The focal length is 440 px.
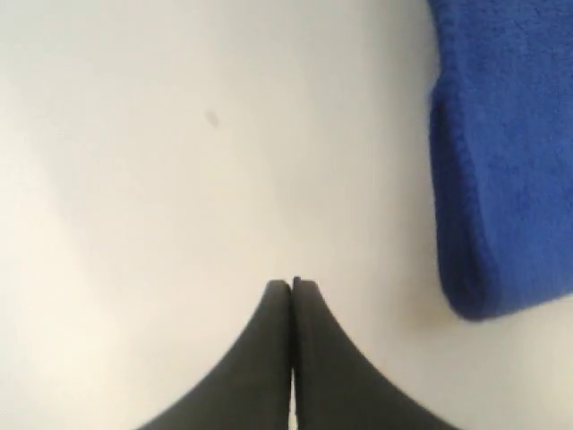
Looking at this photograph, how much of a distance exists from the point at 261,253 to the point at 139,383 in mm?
69

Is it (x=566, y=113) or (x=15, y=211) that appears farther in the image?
(x=566, y=113)

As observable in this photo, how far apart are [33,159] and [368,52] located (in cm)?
11.9

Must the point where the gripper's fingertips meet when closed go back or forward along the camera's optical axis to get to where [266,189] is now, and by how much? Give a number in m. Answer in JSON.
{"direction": "forward", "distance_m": 0.045}

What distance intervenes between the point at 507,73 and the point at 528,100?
1.6 centimetres

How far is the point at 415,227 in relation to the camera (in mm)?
186

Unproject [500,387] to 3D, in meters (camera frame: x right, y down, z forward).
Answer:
(0.109, 0.097, 0.224)

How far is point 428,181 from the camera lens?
18.2 centimetres

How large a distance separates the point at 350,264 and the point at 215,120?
0.081 m

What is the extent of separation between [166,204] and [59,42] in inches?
2.37

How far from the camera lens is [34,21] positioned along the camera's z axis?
0.132 m

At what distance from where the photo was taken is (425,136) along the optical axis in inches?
6.92

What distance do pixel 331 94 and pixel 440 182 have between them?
54 mm

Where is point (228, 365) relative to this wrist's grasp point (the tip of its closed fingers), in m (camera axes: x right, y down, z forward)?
(-0.011, -0.002, -0.043)

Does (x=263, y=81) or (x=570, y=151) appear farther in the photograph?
(x=570, y=151)

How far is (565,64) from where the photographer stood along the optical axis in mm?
171

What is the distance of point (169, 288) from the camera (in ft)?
0.542

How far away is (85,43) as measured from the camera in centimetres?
13.7

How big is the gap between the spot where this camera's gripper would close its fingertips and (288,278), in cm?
5.7

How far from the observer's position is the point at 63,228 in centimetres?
15.0

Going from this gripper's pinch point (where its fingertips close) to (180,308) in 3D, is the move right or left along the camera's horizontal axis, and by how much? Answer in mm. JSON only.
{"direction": "left", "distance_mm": 42}

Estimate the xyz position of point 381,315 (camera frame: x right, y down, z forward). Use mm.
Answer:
(42, 53, 194)

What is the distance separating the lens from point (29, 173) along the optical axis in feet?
0.467

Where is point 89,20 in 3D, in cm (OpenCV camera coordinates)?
(-5.9, -5.3, 13.6)

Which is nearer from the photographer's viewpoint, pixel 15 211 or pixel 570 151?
pixel 15 211
